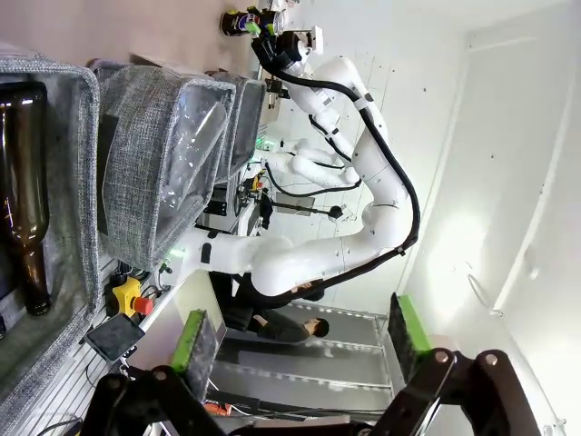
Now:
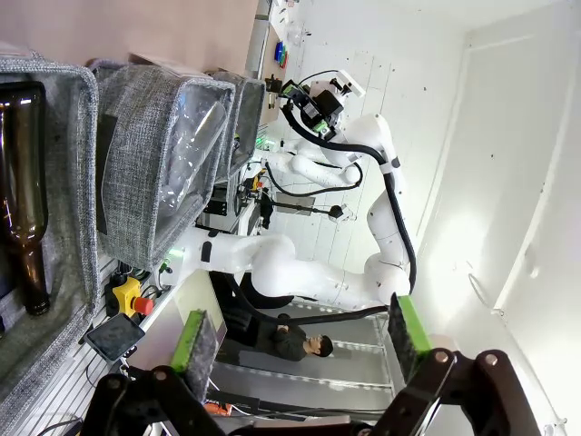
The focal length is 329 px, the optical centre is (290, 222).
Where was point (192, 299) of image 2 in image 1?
[192, 299]
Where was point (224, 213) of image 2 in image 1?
[224, 214]
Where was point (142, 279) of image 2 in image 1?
[142, 279]
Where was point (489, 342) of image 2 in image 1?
[489, 343]
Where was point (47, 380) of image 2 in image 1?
[48, 380]
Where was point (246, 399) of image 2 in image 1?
[245, 399]
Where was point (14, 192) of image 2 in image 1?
[16, 192]
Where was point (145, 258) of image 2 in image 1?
[146, 258]
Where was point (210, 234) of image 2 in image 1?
[209, 235]
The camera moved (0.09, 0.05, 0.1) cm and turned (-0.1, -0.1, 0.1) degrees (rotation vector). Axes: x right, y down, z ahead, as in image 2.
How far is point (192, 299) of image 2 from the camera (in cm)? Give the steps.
In image 1: (192, 299)
Lens distortion: small
Without the rotation = (192, 299) rotated by (0.1, 0.1, -0.1) degrees = (193, 299)
Shift in x = 193 − 192 = 1 px, too small to triangulate
Depth ≈ 109.5 cm
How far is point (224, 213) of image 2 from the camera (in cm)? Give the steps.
In image 1: (224, 214)
Lens distortion: small
Without the rotation = (224, 214) rotated by (0.1, 0.1, -0.1) degrees = (225, 214)
Shift in x = 225 − 224 = 1 px, too small to triangulate
Depth ≈ 197.9 cm
